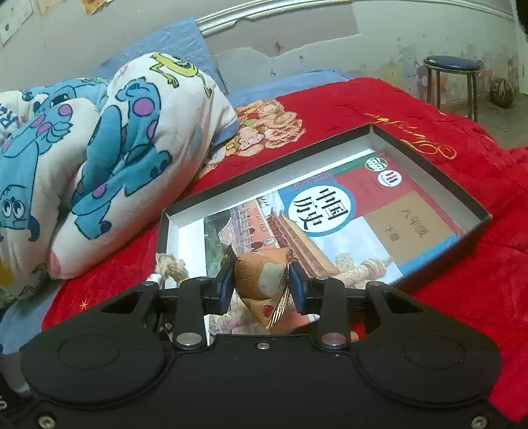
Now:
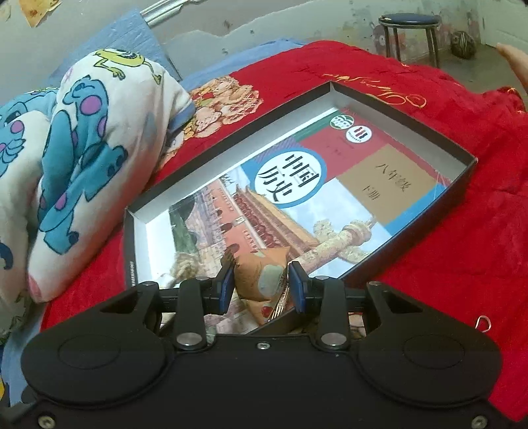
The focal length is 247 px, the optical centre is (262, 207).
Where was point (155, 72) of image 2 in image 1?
[206, 85]
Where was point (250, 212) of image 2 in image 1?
[280, 235]
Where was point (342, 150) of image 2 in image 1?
[372, 191]
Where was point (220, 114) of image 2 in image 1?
[263, 136]
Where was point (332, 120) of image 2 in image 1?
[367, 162]
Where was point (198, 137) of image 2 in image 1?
[240, 155]
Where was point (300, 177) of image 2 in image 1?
[331, 211]
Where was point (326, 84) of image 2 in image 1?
[367, 126]
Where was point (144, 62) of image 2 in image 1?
[197, 73]
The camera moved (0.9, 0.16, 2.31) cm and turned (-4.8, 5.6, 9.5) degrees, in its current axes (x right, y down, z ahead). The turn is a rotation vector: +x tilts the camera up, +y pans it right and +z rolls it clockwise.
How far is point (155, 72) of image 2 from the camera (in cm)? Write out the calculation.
Same point in image 1: (206, 85)
Lens distortion: too large to triangulate
Estimated depth ≈ 38.9 cm
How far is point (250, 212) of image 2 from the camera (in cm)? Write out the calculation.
Same point in image 1: (280, 235)
Lens distortion: small
Without the rotation = (280, 235) rotated by (4.8, -5.6, -9.5) degrees = (259, 213)
Shift in x = 259 - 250 = 9 px, too small to triangulate
Estimated depth ≈ 24.6 cm
